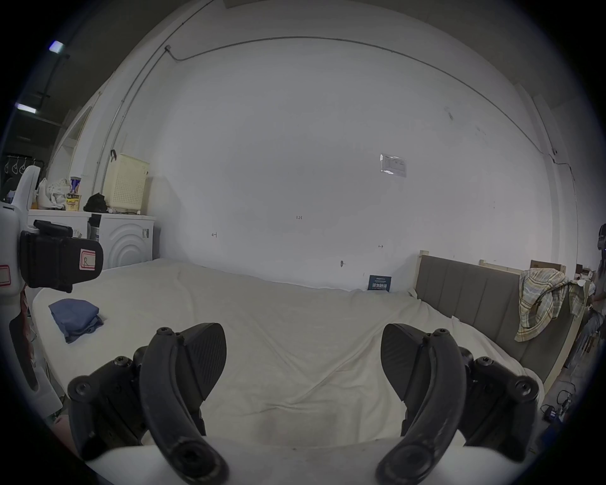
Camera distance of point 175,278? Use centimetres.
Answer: The depth of point 175,278 is 83.1 centimetres.
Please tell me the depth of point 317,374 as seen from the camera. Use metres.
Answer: The camera sees point 317,374 at a depth of 0.376 metres.
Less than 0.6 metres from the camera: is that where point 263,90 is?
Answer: no
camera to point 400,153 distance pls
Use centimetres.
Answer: Point 400,153 sits 118.9 centimetres from the camera.
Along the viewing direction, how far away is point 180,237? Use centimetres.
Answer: Along the camera's viewing axis, point 180,237 is 131.2 centimetres out.
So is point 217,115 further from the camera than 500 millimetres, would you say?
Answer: yes
